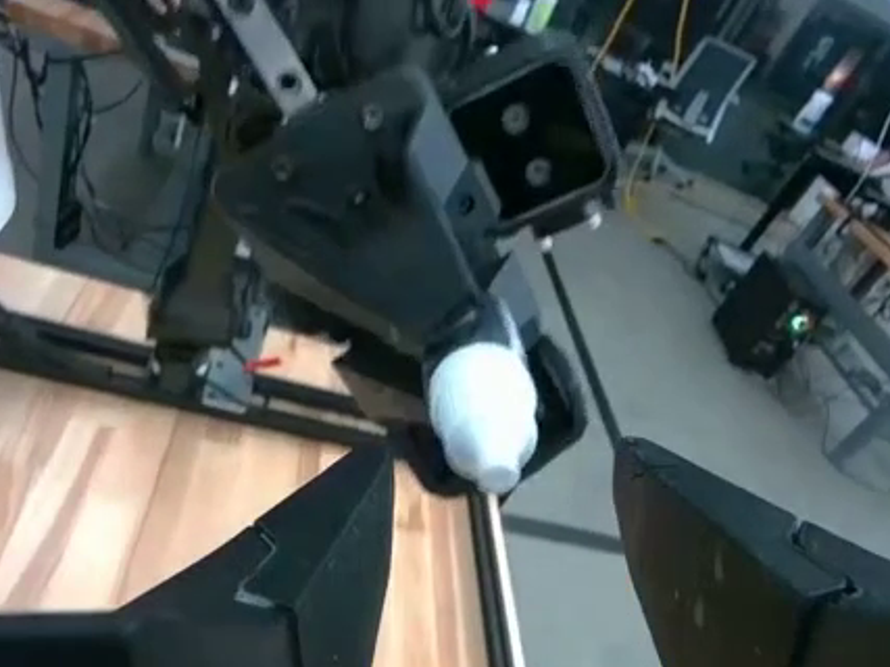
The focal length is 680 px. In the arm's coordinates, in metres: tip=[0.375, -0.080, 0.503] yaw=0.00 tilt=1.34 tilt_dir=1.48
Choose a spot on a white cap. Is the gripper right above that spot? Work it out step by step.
White cap: pixel (480, 390)
Going straight down, the gripper lands at: (518, 473)
Gap right in the image ≈ -0.010 m
Gap up in the image ≈ 0.006 m
Image right, in the arm's axes = (cos(yaw), sin(yaw)) = (cos(0.00), sin(0.00)) = (1.000, 0.000)
Image up, in the arm's axes = (-sin(yaw), cos(yaw)) = (0.000, 1.000)
Move = gap right × image right + gap up × image up = -0.010 × (1.000, 0.000) + 0.006 × (0.000, 1.000) = (-0.010, 0.006) m
Goal = tip + move = (0.375, -0.080) + (-0.010, 0.006) = (0.365, -0.074) m
Length of the move = √((-0.010)² + 0.006²) = 0.012 m
Lined up (within 0.02 m)? 0.012 < 0.02, so yes
